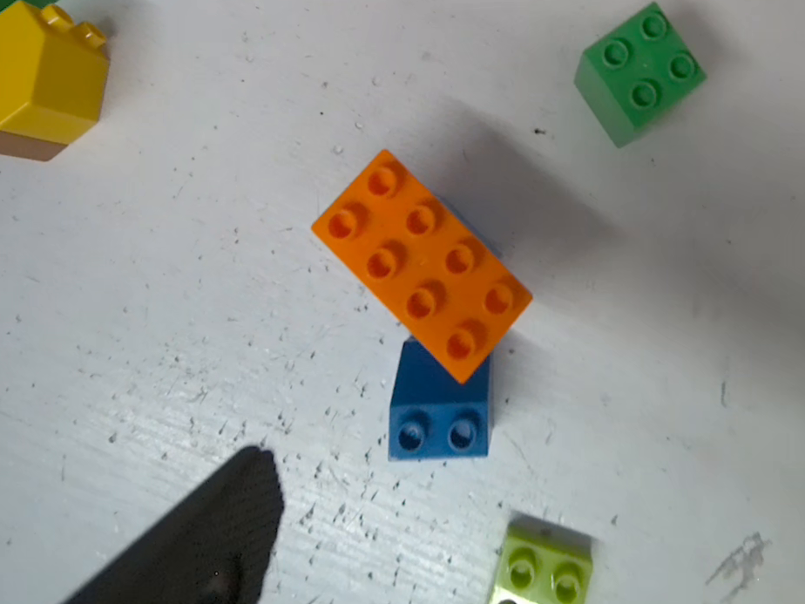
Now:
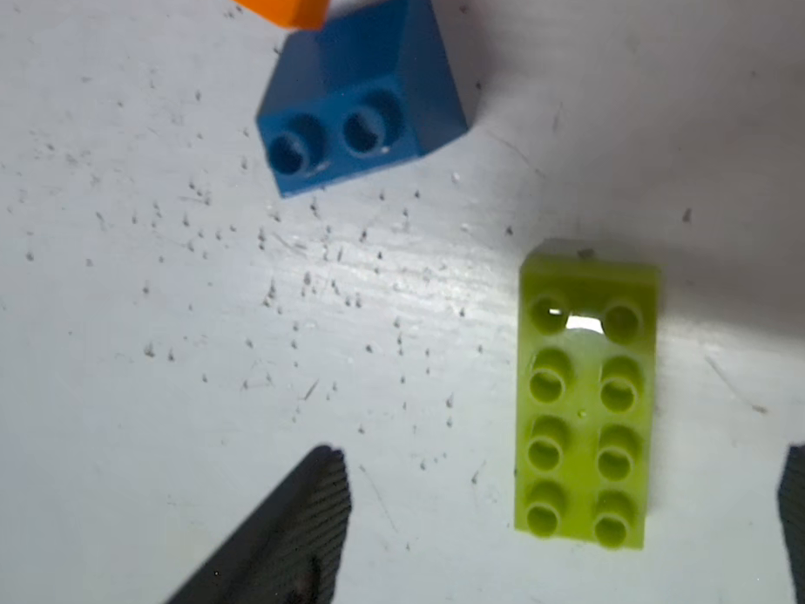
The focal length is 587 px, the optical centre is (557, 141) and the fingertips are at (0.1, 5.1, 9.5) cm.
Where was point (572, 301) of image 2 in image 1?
[535, 564]
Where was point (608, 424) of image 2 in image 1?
out of view
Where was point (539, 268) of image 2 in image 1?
[515, 536]
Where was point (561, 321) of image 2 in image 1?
[525, 579]
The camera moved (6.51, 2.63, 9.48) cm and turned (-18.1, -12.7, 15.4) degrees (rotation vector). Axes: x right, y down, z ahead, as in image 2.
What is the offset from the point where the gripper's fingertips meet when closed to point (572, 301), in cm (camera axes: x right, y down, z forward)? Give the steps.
Same point in image 1: (535, 564)
Lens distortion: small
Corrected for the turn = (535, 564) rotated by (18.1, 12.7, -15.4) degrees = (737, 314)
Parallax in x = 737 - 572 = 165 px
Pixels from centre = 737 - 557 = 180 px
Depth = (focal length * move right - pixels from centre * move ahead) / parallax = (587 * 6.51 - 180 * 9.48) / 165 = (3821.37 - 1706.4) / 165 = 2114.97 / 165 = 12.8 cm
Right of the camera ≈ 0.3 cm
Down from the camera ≈ 3.2 cm
Offset = (right, down, depth) - fingertips = (0.3, 3.2, 12.8) - (0.1, 5.1, 9.5) = (0.2, -1.9, 3.3) cm
Is that point where the fingertips would close? no
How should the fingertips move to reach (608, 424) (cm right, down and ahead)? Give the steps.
Same point in image 1: out of view, so can't triangulate
Depth ≈ 13.8 cm
Right of the camera ≈ 1.2 cm
Down from the camera ≈ 6.2 cm
Offset = (right, down, depth) - fingertips = (1.2, 6.2, 13.8) - (0.1, 5.1, 9.5) = (1.1, 1.1, 4.3) cm
Is that point where the fingertips would close? no
